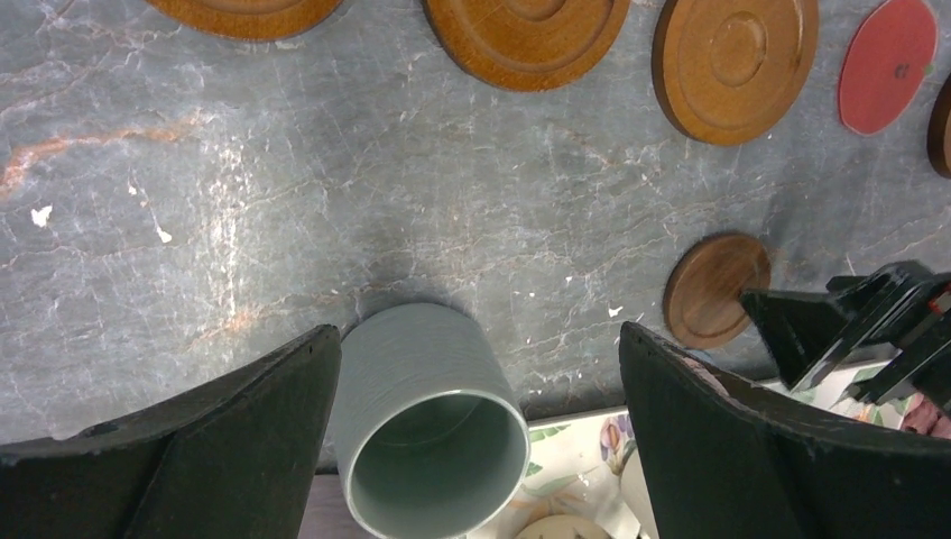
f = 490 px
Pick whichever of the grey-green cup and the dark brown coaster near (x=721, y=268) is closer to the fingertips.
The grey-green cup.
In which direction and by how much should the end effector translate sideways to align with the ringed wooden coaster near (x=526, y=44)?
Right: 2.5 cm.
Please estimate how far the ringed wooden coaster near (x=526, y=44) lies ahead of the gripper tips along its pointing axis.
16.4 cm.
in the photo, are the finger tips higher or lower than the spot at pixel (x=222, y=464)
Higher.
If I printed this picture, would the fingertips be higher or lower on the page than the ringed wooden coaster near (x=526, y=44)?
Lower.
